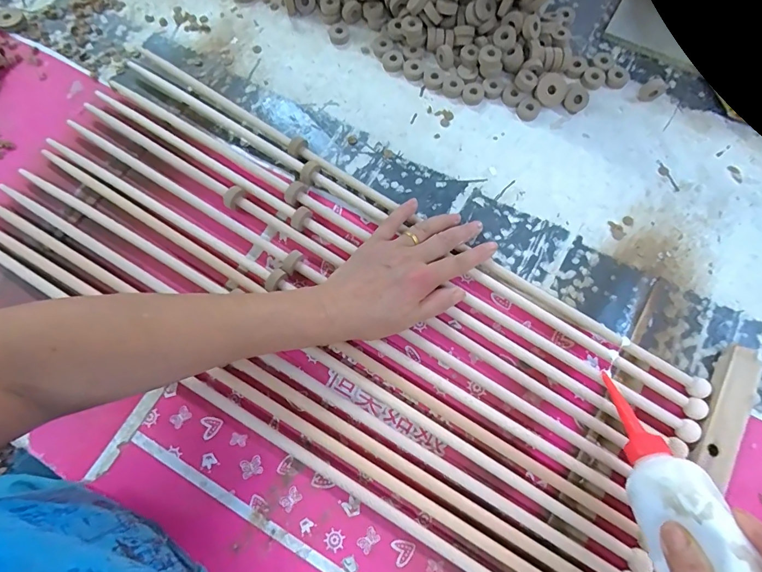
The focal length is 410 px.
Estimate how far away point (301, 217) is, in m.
0.416
